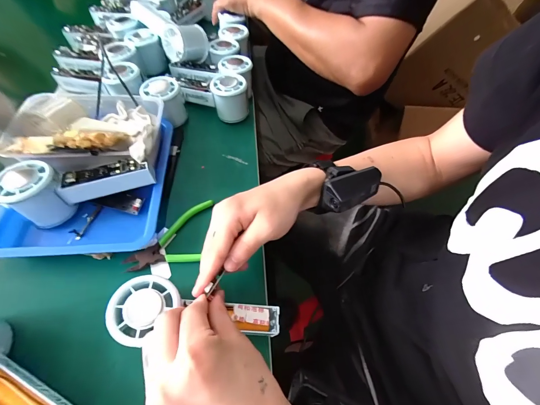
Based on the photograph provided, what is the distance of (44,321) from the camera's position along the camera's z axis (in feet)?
0.886

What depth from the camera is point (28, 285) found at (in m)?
0.279

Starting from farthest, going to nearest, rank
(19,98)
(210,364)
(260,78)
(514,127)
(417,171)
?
(19,98) → (260,78) → (417,171) → (514,127) → (210,364)

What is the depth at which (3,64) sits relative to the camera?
106.3cm

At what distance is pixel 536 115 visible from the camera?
220mm

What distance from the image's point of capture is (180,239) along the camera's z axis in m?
0.336

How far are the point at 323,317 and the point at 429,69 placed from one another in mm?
1067

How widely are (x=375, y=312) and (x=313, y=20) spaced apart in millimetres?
467

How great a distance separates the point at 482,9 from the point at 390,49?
0.776 metres

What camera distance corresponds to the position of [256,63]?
793mm

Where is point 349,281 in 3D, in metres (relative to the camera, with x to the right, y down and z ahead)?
(0.109, 0.108, 0.360)

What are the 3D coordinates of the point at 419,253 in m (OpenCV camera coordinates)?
(0.199, 0.067, 0.352)

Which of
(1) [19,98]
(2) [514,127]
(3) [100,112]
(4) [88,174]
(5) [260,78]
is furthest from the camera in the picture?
(1) [19,98]

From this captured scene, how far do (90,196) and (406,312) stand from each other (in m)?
0.401

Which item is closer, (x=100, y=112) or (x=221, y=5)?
(x=100, y=112)

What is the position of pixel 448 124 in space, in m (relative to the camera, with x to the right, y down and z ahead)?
(0.226, -0.098, 0.335)

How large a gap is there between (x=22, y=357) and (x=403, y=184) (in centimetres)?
45.0

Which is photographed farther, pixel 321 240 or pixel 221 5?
pixel 221 5

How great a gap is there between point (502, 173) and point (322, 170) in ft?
0.532

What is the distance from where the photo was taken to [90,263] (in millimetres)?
299

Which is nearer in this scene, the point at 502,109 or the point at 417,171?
the point at 502,109

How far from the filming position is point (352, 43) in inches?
17.01

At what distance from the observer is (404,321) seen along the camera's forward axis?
0.311 meters
